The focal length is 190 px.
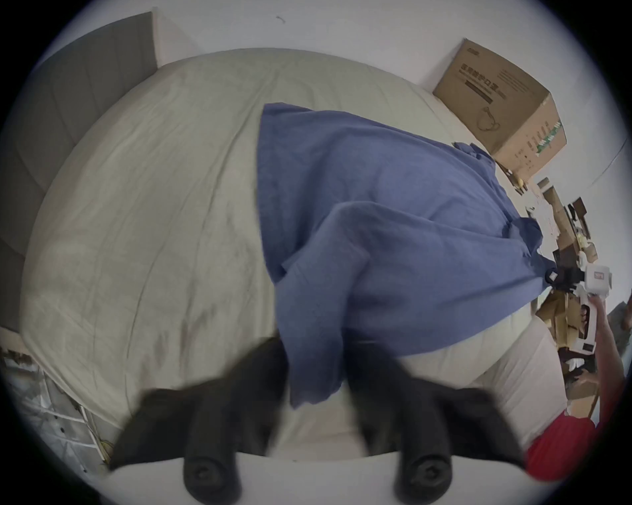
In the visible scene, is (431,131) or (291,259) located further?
(431,131)

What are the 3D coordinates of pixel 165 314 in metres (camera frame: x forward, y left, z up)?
(0.116, 0.122, -0.051)

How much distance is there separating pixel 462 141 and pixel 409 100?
0.219 metres

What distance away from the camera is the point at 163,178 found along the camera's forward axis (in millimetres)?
156

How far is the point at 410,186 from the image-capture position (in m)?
0.218

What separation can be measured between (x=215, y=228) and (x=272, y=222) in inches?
2.04

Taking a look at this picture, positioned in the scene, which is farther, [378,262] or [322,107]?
[322,107]

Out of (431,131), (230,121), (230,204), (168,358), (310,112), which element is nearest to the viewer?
(168,358)

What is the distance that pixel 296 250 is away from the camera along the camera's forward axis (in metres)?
0.161

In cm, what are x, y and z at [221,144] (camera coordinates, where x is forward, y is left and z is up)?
(18.8, 11.5, 13.2)

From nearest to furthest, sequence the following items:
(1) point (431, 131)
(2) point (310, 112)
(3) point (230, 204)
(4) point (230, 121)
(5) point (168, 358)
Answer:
(5) point (168, 358)
(3) point (230, 204)
(4) point (230, 121)
(2) point (310, 112)
(1) point (431, 131)

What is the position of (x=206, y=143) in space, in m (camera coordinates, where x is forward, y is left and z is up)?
(0.186, 0.138, 0.138)

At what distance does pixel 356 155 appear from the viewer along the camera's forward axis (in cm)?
21.8

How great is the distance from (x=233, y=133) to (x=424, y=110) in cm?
59.0

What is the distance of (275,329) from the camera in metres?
0.136

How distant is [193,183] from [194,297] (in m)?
0.117

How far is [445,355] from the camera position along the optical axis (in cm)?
18.1

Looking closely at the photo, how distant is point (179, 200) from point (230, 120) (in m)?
0.151

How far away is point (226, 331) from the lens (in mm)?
128

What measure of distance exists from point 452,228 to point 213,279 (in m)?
0.280

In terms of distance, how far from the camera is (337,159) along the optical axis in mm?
213

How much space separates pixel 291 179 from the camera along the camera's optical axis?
7.39 inches

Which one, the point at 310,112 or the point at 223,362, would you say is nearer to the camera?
the point at 223,362
